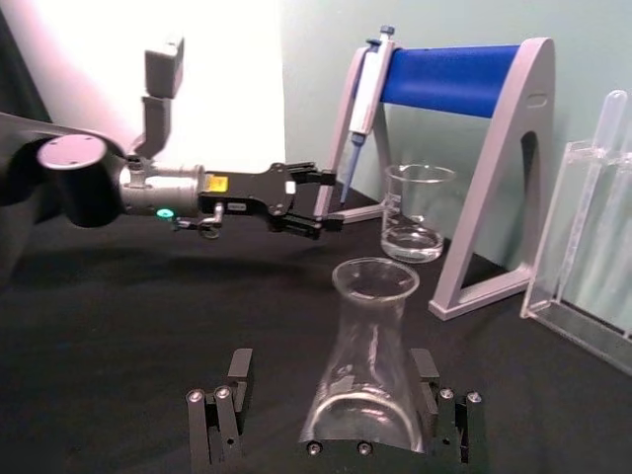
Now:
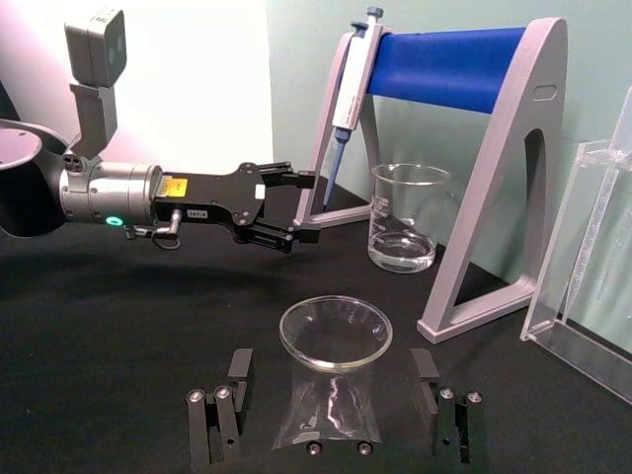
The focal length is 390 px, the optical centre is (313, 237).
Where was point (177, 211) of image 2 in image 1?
[219, 204]
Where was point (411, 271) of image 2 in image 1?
[421, 261]
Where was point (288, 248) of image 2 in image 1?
[316, 235]
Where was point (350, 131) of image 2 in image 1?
[365, 136]
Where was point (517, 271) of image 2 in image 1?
[517, 260]
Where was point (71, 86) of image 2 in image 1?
[143, 98]
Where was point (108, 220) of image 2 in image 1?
[159, 212]
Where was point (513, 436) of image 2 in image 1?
[513, 391]
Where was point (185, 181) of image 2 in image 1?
[225, 178]
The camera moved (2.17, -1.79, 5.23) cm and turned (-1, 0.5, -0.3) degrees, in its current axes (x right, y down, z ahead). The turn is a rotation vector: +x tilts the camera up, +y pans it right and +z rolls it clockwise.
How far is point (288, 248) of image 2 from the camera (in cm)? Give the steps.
In image 1: (316, 235)
Lens distortion: small
With the camera's turn undone = (316, 235) rotated by (1, -0.5, 0.3) degrees = (313, 228)
Shift in x = 313 - 288 = 25 px
Pixels from centre = 313 - 313 = 0 px
Depth = (focal length × move right - pixels from centre × move ahead) / shift = (390 × 2.17 - 0 × 5.23) / 25 = (846.3 - 0) / 25 = 846.3 / 25 = 33.9 cm
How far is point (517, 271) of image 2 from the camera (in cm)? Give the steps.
In image 1: (517, 260)
Lens distortion: small
With the camera's turn undone = (517, 260) rotated by (1, -0.5, 0.3) degrees = (512, 254)
Shift in y = 254 - 271 = -17 px
Pixels from centre = 254 - 237 = 17 px
Depth = (focal length × move down - pixels from centre × move ahead) / shift = (390 × (-1.79) - 17 × 5.23) / (-17) = (-698.1 - 88.91) / (-17) = -787.01 / (-17) = 46.3 cm
